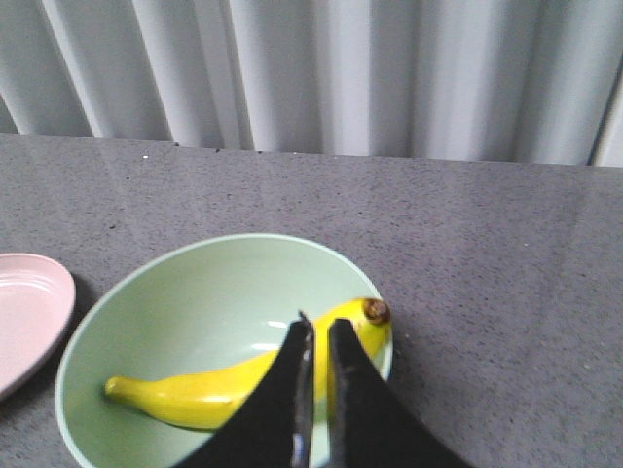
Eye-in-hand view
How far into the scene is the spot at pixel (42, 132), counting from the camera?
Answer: I'd estimate 78.5 cm.
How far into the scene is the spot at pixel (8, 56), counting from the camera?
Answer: I'd estimate 70.7 cm.
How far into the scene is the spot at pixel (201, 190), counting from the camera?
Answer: I'd estimate 60.0 cm.
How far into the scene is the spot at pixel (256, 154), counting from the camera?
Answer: I'd estimate 66.7 cm.
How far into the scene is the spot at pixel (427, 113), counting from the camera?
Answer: I'd estimate 61.2 cm.
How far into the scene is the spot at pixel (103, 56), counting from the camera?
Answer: I'd estimate 66.8 cm.
